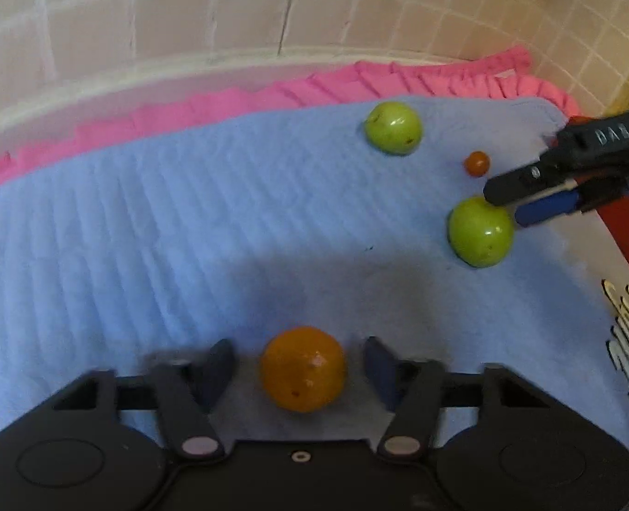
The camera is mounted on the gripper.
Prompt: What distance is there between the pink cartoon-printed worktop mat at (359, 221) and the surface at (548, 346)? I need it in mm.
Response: No pink cartoon-printed worktop mat in this image.

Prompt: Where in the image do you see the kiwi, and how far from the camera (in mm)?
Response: Not visible.

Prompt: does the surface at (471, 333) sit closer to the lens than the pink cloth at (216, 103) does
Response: Yes.

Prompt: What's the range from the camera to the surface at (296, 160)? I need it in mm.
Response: Approx. 251 mm.

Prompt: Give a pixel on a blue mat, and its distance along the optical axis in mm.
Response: (123, 235), 181 mm

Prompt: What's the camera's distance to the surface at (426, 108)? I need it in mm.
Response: Approx. 351 mm.

